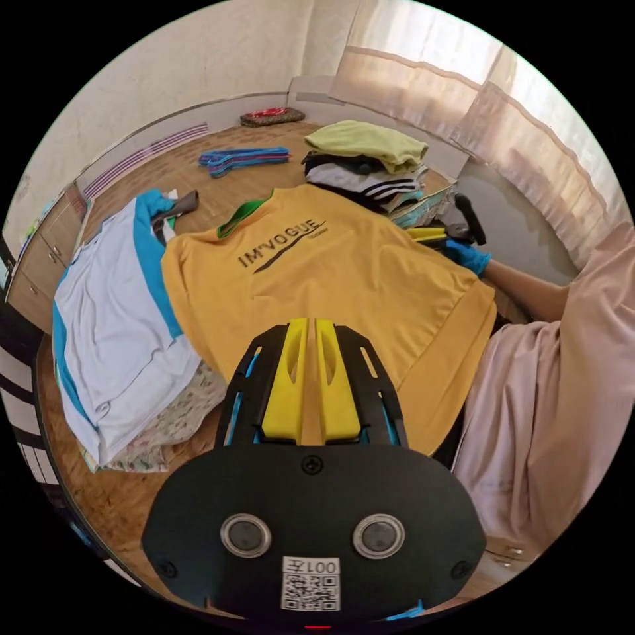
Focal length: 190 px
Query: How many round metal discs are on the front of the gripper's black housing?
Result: There are two round metal discs on it.
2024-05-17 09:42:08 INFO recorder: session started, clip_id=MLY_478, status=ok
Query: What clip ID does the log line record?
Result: The log line records the clip ID MLY_478.
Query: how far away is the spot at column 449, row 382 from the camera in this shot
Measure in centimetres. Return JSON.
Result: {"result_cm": 20.9}
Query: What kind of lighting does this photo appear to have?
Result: Daylight through curtained windows
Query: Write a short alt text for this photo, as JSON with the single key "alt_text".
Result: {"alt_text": "Fisheye view past a gripper of a yellow-orange sweatshirt spread out on a wooden surface, with other clothes around it"}
